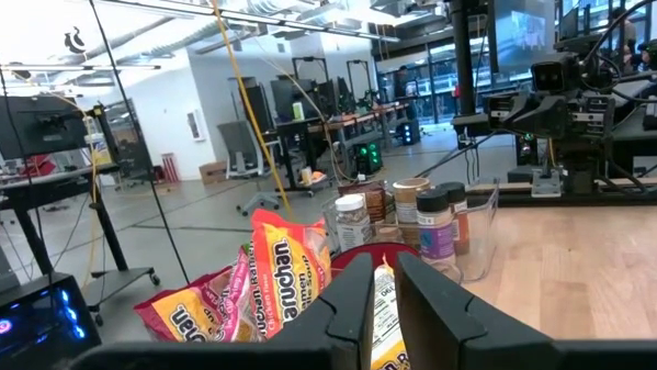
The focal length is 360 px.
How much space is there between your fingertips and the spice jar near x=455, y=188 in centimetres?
around 43.0 centimeters
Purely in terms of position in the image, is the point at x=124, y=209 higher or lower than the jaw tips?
higher
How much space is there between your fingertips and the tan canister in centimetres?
around 44.8 centimeters
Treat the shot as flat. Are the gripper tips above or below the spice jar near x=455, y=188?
below
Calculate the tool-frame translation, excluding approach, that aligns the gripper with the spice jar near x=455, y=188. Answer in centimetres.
right 14.5 centimeters; down 10.2 centimeters
